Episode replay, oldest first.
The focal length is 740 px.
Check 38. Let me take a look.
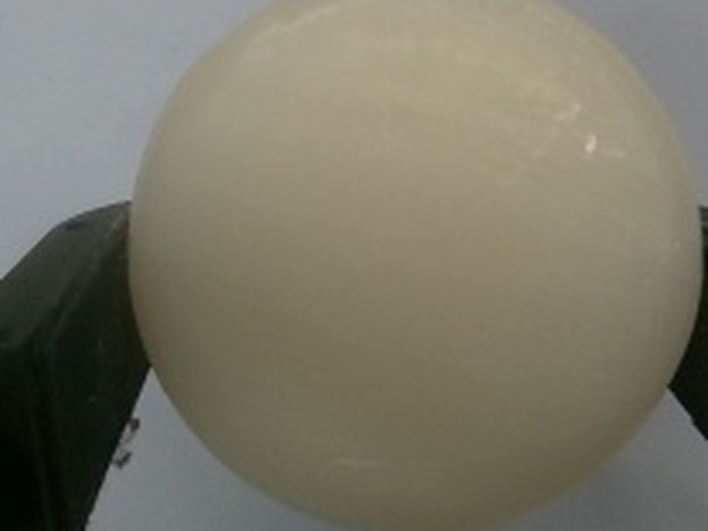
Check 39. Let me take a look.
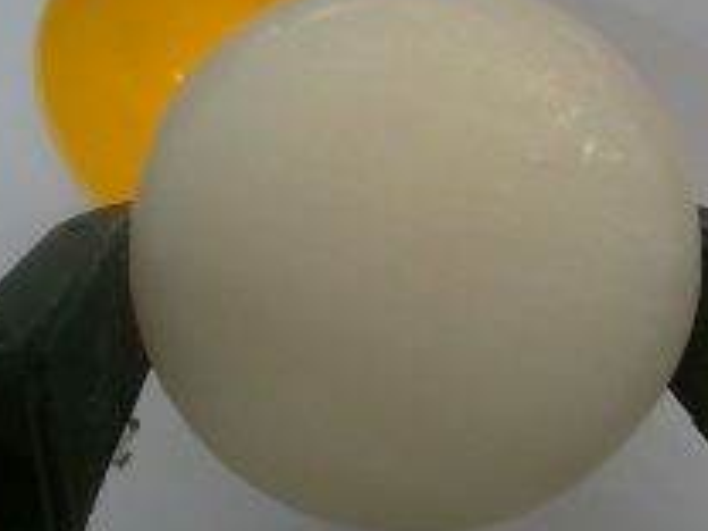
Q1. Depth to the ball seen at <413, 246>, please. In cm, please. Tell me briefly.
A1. The ball seen at <413, 246> sits 7.9 cm from the camera.

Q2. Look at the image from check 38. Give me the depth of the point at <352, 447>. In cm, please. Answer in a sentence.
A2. The z-distance from the camera to the point at <352, 447> is 8.5 cm.

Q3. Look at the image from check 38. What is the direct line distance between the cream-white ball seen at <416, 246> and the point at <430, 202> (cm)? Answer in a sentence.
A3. distance from the cream-white ball seen at <416, 246> to the point at <430, 202> is roughly 0.5 cm

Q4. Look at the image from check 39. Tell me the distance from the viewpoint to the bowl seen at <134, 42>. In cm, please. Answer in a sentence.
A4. The bowl seen at <134, 42> has a depth from the camera of 15.5 cm.

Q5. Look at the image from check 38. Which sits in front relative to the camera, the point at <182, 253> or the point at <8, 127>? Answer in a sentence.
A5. The point at <182, 253> and the point at <8, 127> differ in depth, and the closer of them is the point at <182, 253>.

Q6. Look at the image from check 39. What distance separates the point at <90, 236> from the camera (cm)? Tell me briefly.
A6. The scene depth at the point at <90, 236> is 8.7 cm.

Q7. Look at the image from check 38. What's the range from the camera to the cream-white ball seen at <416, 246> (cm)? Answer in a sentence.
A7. The cream-white ball seen at <416, 246> sits 7.8 cm from the camera.

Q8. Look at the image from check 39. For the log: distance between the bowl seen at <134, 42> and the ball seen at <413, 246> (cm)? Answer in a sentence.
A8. A string stretched from the bowl seen at <134, 42> to the ball seen at <413, 246> would measure 10.4 cm.

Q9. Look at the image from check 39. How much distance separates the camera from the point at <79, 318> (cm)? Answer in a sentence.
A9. Judging by eye, the point at <79, 318> is 7.5 cm from the camera.

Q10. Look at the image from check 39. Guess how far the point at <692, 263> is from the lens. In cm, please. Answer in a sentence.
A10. The camera is separated from the point at <692, 263> by 8.4 cm.

